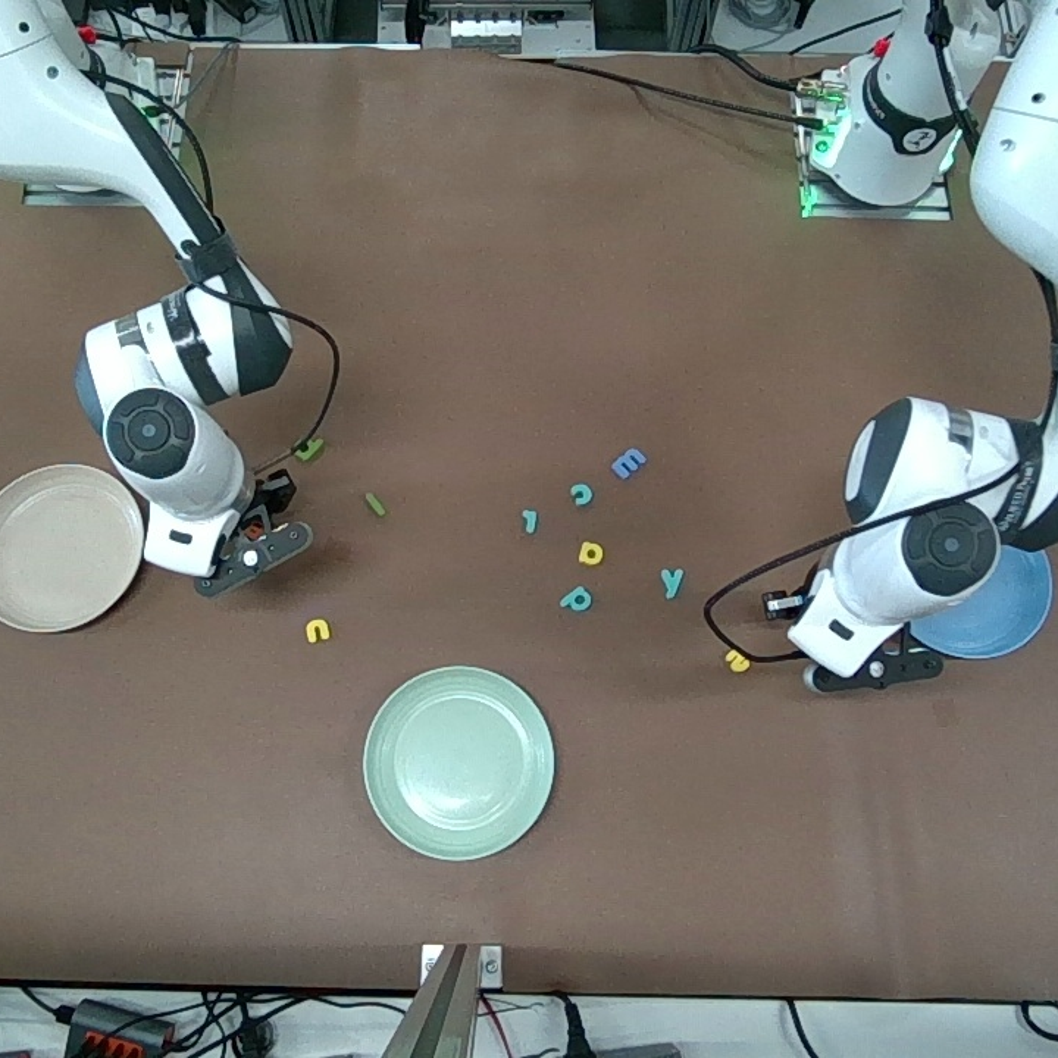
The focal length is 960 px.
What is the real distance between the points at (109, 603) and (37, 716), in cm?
14.2
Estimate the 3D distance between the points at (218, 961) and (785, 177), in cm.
116.9
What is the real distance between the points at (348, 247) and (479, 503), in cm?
39.2
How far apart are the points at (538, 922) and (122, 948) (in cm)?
42.2
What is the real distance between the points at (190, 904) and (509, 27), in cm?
201.6
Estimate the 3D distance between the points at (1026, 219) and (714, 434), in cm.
52.4
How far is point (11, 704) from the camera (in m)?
1.050
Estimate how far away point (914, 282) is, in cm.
122.0
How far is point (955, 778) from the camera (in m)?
1.025
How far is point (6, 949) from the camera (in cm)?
96.8
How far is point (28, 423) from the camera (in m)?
1.161
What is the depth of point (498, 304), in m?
1.214
